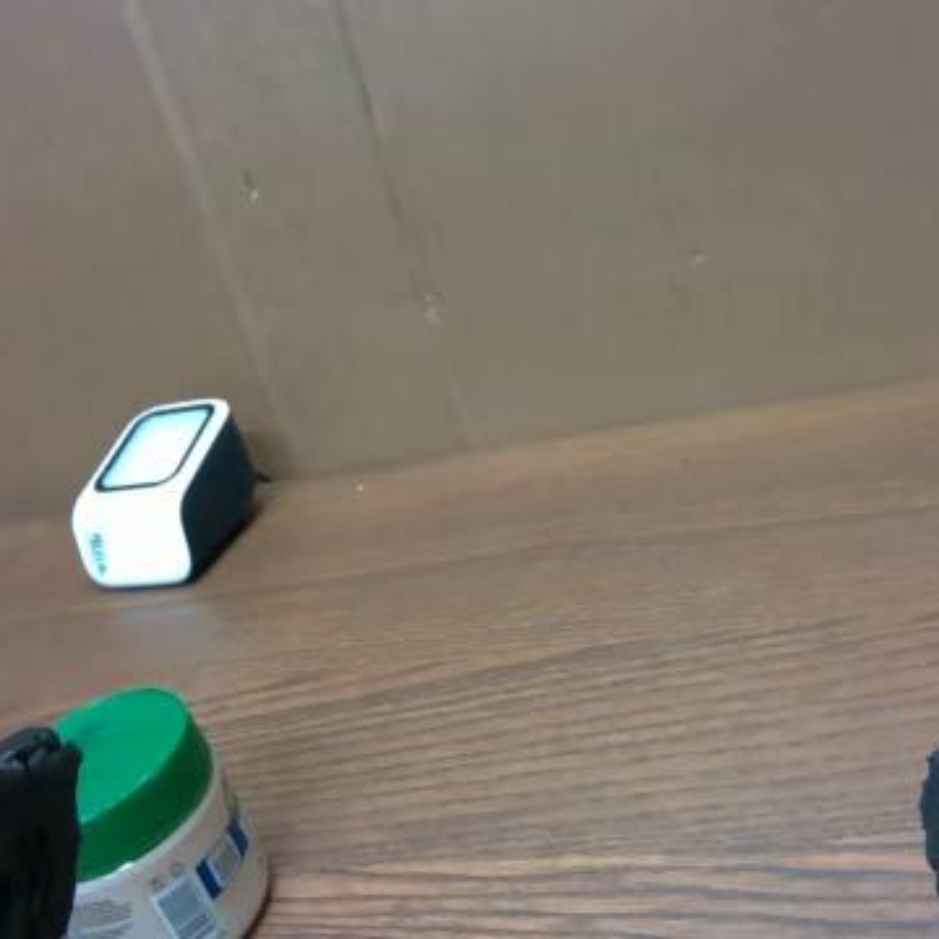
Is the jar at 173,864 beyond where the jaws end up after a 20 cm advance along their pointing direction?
No.
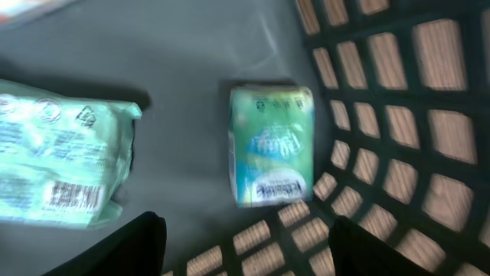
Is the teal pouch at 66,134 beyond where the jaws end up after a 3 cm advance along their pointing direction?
Yes.
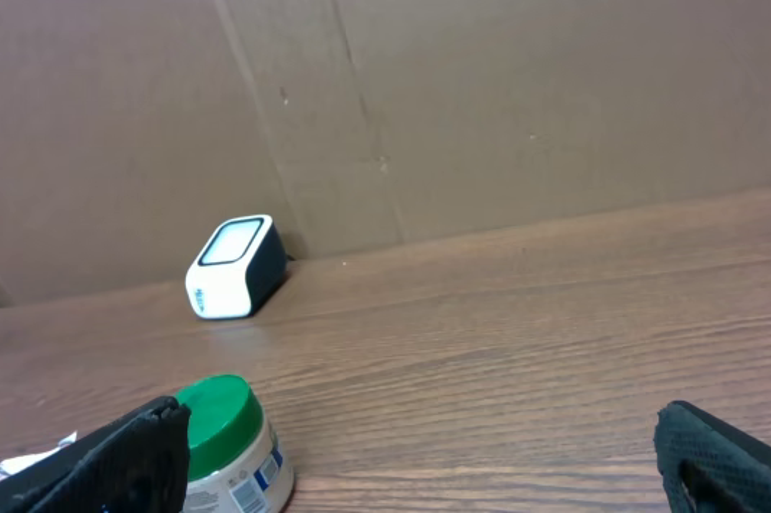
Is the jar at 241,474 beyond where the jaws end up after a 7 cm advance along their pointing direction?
Yes.
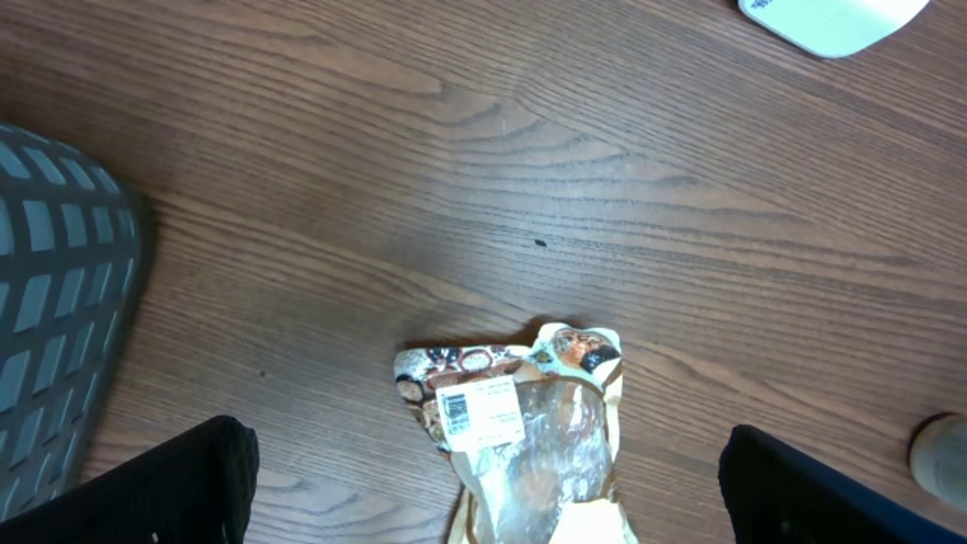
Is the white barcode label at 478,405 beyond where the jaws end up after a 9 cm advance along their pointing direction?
Yes.
